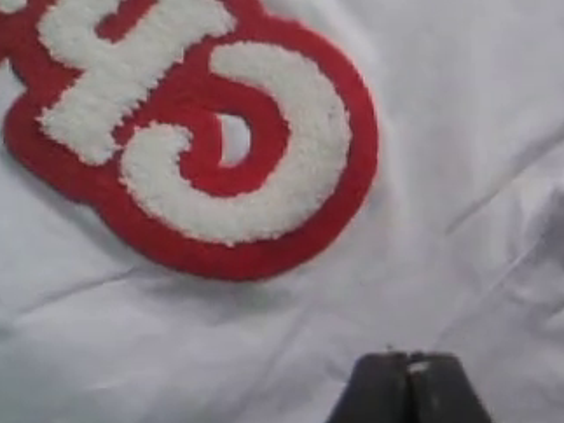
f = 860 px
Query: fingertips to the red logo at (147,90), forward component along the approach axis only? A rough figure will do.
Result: 16 centimetres
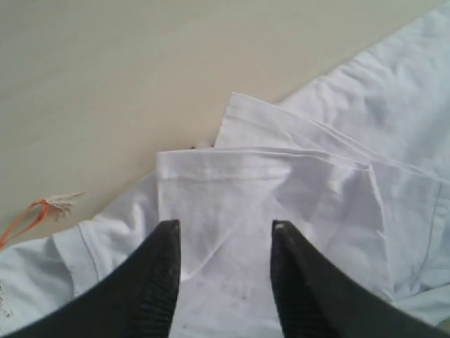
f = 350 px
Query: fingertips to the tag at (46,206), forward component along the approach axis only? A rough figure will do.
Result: 14 centimetres
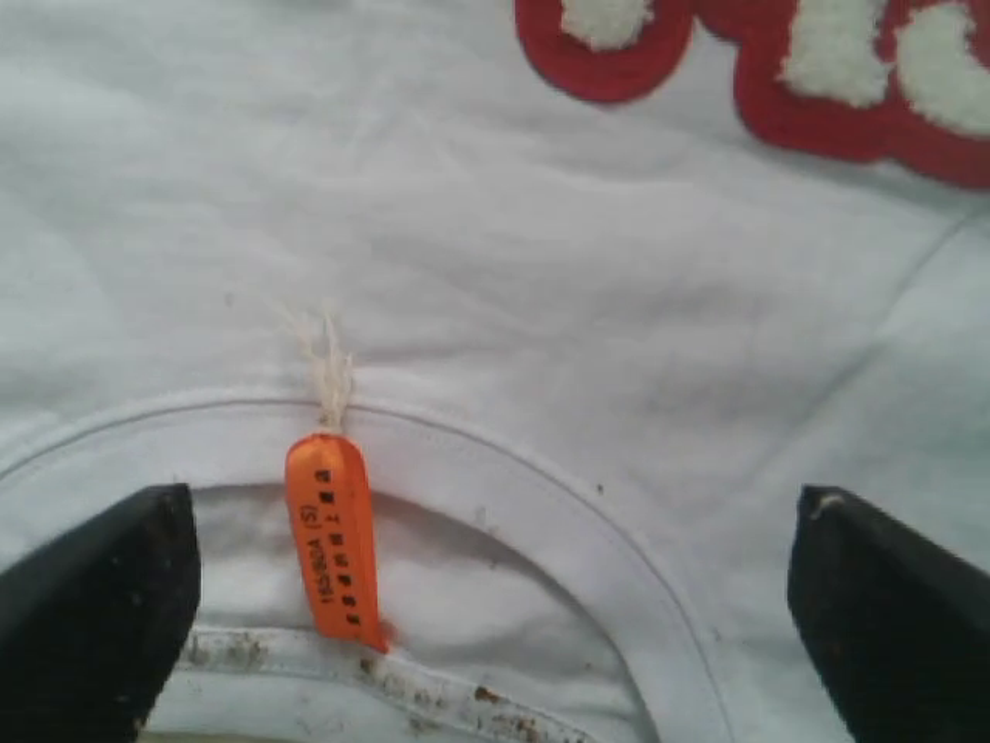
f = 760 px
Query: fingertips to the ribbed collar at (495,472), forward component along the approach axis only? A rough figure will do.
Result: 5 centimetres
